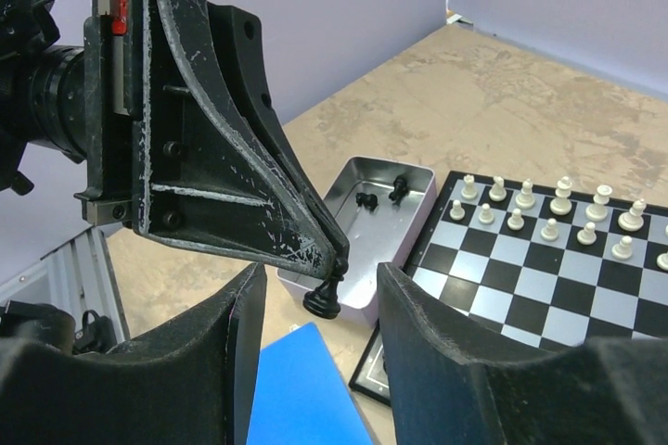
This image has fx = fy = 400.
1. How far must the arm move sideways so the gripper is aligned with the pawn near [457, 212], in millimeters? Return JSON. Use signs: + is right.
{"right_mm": 149}
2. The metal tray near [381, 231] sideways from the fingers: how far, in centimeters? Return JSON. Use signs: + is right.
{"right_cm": 7.0}
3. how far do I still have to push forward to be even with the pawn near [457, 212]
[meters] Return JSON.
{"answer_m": 0.212}
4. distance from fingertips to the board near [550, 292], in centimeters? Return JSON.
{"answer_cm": 30.8}
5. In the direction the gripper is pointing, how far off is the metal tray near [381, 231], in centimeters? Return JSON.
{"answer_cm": 22.1}
